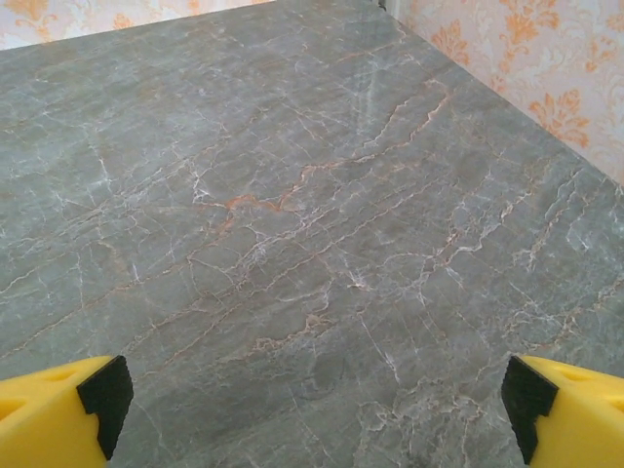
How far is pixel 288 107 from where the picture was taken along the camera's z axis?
10.58 inches

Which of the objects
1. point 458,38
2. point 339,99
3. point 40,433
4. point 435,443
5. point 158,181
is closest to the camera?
point 40,433

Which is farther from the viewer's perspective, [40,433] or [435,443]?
[435,443]

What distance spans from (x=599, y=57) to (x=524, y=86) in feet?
0.199

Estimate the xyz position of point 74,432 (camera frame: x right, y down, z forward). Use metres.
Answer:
(-0.047, 0.039, 0.073)

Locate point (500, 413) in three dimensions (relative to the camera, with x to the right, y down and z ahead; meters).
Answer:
(0.069, 0.068, 0.141)

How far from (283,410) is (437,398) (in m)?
0.059

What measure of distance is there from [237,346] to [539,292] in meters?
0.137

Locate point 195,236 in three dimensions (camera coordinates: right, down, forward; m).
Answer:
(-0.062, 0.003, 0.196)

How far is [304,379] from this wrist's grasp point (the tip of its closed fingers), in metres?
0.062

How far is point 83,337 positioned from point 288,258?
9.5cm

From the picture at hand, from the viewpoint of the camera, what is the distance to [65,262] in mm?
186

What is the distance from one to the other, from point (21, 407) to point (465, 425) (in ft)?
0.444

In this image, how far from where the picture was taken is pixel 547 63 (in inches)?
11.18

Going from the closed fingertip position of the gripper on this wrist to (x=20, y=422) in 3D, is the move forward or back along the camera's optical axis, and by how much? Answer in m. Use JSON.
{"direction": "back", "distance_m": 0.032}

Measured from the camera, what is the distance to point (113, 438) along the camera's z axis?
8.7cm

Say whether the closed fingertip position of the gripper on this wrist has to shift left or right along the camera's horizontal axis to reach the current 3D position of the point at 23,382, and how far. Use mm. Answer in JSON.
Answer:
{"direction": "left", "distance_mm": 58}

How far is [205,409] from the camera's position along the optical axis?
14.3 centimetres

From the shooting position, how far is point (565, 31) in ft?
0.869

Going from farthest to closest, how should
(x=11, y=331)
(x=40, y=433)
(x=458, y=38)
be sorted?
(x=458, y=38) > (x=11, y=331) > (x=40, y=433)

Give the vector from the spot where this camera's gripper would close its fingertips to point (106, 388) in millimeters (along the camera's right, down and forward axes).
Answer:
(-47, 0, -10)

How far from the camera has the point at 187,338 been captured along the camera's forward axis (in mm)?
161

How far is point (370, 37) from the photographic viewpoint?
336mm

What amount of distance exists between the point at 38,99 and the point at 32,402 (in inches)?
11.48

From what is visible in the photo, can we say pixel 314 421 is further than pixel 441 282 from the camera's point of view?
No

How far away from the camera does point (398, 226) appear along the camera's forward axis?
0.653 feet

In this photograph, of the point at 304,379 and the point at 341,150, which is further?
the point at 341,150
